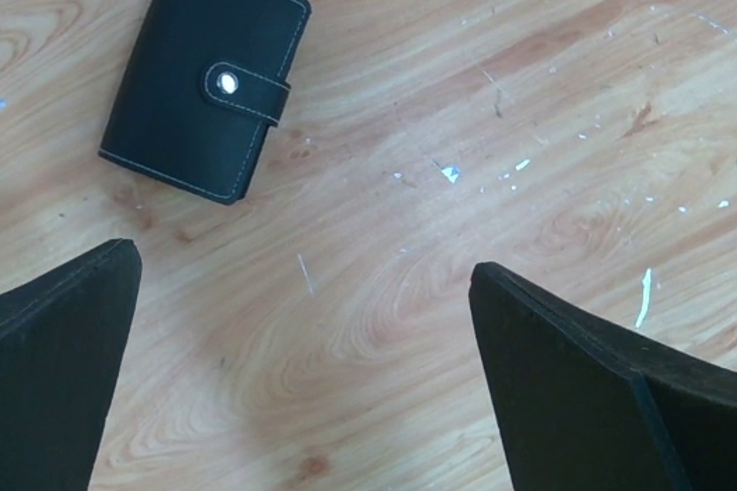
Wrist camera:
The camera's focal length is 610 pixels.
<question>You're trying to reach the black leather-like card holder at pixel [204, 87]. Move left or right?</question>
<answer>left</answer>
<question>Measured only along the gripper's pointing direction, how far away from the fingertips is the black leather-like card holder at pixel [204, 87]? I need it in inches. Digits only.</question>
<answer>5.0</answer>
